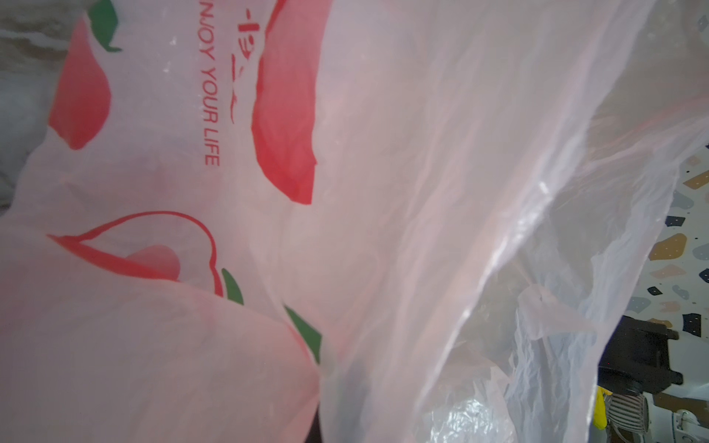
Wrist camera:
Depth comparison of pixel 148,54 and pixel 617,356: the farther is pixel 617,356.
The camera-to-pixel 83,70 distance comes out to 116 millimeters.
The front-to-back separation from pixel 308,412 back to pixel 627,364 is 178 millimeters.
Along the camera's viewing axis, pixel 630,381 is 298 millimeters out.
